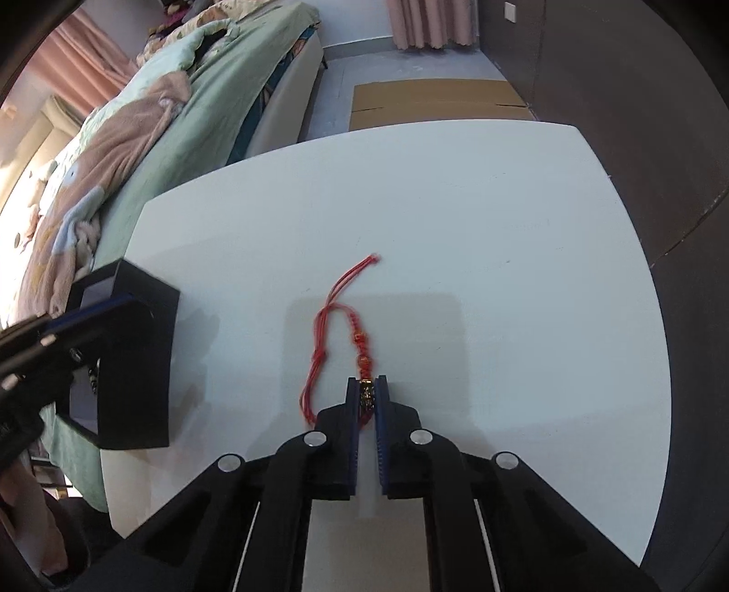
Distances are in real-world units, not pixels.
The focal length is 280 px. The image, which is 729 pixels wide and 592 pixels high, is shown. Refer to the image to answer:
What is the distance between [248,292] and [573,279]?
189 mm

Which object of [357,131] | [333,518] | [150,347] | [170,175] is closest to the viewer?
[333,518]

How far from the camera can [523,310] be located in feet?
0.405

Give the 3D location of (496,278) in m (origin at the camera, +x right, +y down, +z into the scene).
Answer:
(0.068, -0.017, 0.131)

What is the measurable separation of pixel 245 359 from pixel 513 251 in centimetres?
16.1

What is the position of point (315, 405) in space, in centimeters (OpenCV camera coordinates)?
(-2.5, 4.7, 13.3)

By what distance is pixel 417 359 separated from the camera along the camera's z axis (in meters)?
0.130

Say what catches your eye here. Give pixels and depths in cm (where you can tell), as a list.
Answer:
- red string bracelet (319, 346)
- gold charm (367, 394)
- white table (456, 228): 14.4 cm

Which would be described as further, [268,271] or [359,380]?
[268,271]

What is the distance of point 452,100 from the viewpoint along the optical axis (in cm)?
79.5

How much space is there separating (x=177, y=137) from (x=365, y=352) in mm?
452

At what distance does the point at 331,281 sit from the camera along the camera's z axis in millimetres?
152

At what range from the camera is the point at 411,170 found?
0.163 metres

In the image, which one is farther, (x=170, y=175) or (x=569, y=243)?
(x=170, y=175)

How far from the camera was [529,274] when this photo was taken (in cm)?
12.7

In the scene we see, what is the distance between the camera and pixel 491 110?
29.35 inches

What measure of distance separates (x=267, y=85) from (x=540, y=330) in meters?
0.826

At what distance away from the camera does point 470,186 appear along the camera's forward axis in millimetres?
150
